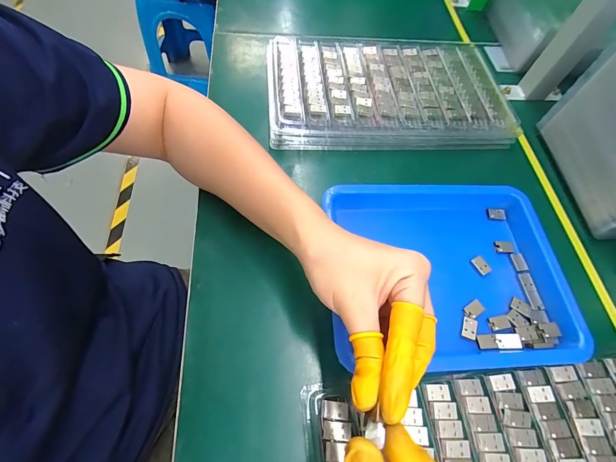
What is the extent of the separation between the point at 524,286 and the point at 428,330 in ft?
0.579

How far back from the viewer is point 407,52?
0.423 meters

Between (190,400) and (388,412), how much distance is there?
15.4 centimetres

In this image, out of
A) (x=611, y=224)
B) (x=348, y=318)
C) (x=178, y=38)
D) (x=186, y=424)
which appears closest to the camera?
(x=348, y=318)

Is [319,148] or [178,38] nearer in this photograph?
[319,148]

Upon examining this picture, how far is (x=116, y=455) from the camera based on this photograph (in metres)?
0.303

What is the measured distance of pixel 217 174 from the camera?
28.3cm

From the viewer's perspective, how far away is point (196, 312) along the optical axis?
10.49 inches

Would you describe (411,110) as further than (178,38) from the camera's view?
No

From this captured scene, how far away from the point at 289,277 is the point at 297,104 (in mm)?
199

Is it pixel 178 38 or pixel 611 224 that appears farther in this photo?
pixel 178 38

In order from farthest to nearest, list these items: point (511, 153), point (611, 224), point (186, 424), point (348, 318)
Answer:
point (511, 153), point (611, 224), point (186, 424), point (348, 318)

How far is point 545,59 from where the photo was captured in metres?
0.399

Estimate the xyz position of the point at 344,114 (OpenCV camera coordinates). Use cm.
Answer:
(4.2, -13.4, 36.2)

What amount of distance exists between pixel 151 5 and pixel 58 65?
124.2cm

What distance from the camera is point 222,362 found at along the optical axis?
0.815 ft

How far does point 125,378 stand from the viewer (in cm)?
31.4

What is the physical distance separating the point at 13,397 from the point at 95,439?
102mm

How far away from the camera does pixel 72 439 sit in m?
0.277

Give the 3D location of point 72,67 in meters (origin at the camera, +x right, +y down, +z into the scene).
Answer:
(-0.163, -0.113, 0.218)

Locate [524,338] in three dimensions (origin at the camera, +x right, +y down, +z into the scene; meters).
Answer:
(0.186, 0.092, 0.270)

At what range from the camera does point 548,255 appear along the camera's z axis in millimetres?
302

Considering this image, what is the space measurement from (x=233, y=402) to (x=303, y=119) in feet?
0.926
